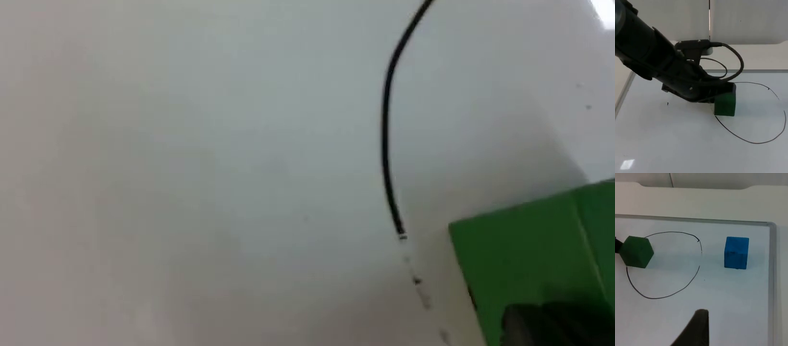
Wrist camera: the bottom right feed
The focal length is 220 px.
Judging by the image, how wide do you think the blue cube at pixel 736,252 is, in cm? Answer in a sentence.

My estimate is 4.7 cm.

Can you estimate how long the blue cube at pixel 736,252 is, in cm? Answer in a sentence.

That's around 6.9 cm.

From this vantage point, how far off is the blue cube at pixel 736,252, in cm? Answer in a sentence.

I'd estimate 44.2 cm.

